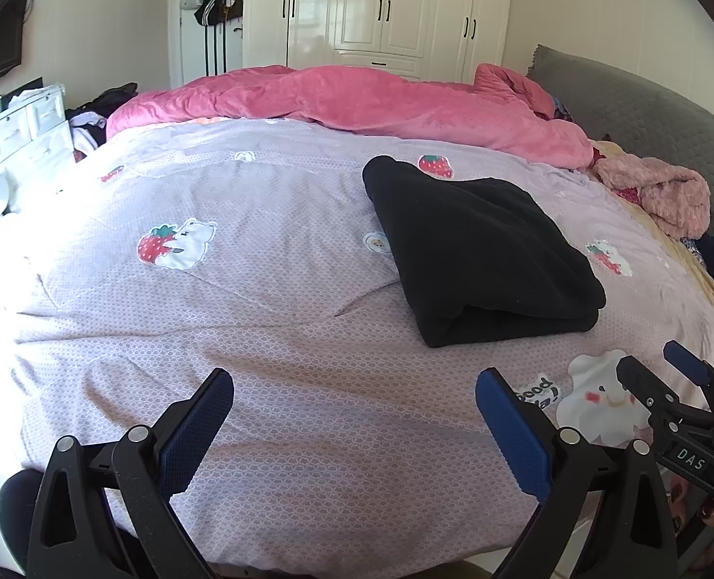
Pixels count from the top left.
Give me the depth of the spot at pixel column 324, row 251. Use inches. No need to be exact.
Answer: The depth is 11 in.
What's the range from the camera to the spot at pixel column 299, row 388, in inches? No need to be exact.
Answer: 7 in from the camera.
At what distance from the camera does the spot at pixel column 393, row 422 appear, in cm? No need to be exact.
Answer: Somewhere near 16 cm.
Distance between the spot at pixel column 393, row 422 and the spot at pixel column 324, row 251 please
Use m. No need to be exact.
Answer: 0.18 m
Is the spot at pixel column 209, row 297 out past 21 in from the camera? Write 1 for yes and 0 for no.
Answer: 0
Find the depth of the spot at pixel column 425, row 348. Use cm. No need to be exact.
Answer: About 21 cm.
